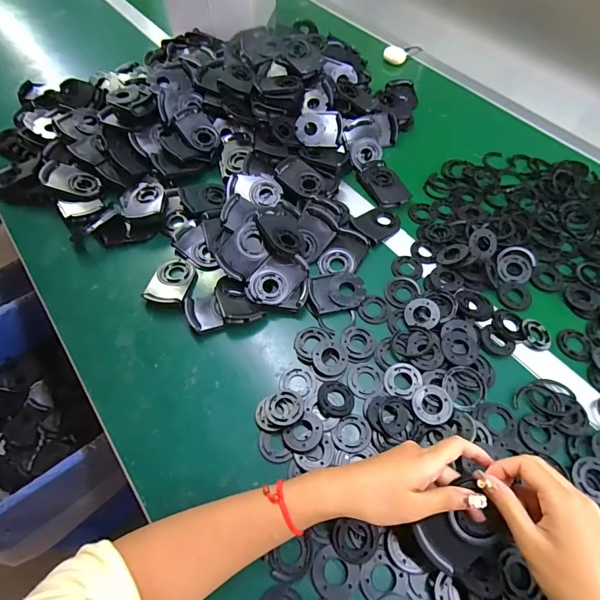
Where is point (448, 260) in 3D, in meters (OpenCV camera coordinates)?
(0.211, -0.057, 0.535)

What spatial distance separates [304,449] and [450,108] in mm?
714

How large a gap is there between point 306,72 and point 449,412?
1.995ft

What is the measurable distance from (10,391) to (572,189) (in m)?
1.20

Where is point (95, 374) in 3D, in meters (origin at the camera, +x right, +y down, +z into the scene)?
(-0.254, 0.092, 0.468)

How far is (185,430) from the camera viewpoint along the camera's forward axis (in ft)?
1.40

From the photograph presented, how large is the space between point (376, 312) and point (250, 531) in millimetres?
299

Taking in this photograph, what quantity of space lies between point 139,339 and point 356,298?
11.45 inches

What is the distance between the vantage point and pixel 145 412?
44.2 cm

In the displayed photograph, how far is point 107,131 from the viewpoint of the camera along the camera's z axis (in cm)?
63.2

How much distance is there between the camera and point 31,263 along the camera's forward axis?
55.1 centimetres

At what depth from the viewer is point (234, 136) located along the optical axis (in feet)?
2.12

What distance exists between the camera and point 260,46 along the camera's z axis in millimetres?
690

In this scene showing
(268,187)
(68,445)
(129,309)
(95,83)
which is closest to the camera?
(129,309)

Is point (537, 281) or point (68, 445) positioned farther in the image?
point (68, 445)

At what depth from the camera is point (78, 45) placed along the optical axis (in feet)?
3.91

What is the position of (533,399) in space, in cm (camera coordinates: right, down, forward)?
(27.8, 11.8, 44.7)

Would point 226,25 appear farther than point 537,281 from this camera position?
Yes

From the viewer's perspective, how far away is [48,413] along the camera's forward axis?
81.9 centimetres

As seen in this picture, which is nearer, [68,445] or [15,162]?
[15,162]

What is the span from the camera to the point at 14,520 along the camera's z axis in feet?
2.17

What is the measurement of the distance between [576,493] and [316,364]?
0.27 meters

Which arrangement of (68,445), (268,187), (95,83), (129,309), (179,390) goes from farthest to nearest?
1. (68,445)
2. (95,83)
3. (268,187)
4. (129,309)
5. (179,390)
